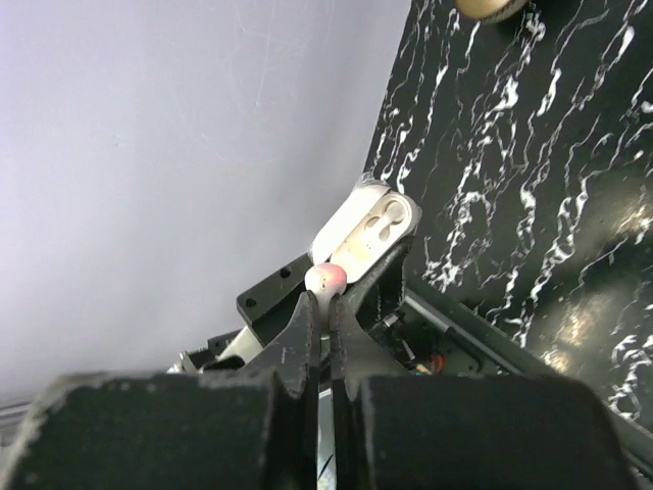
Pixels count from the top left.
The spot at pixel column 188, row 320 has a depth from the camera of 75.8 cm.
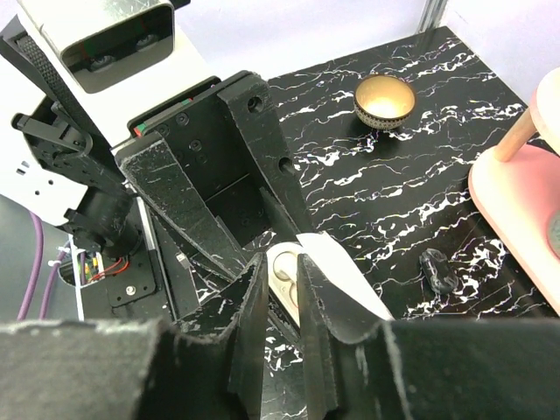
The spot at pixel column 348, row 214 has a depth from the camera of 56.5 cm.
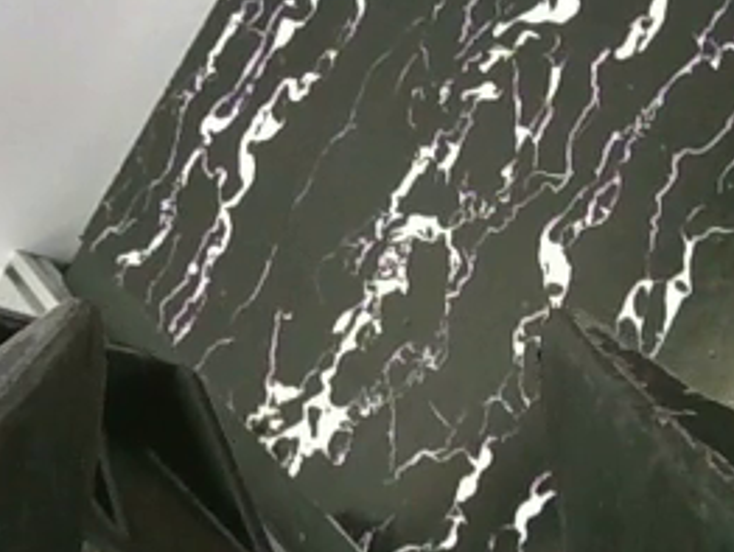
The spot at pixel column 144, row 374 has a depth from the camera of 20.2 cm.
